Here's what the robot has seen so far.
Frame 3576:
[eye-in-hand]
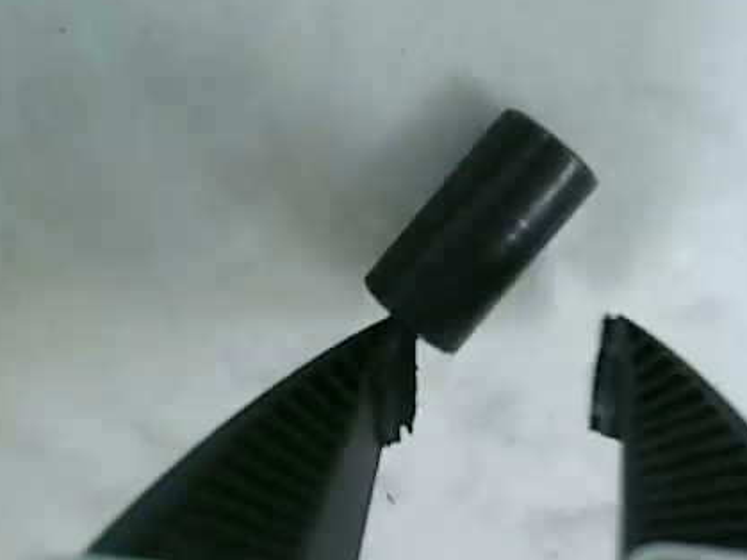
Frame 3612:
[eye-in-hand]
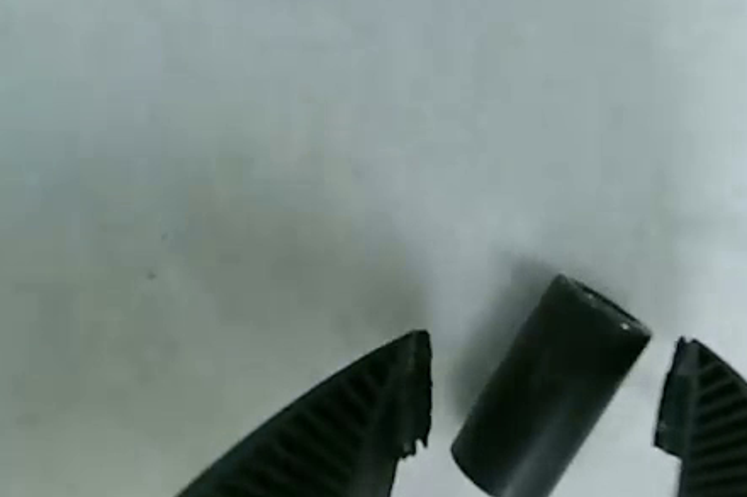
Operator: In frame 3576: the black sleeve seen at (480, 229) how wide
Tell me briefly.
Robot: The black sleeve seen at (480, 229) is roughly 17 millimetres across.
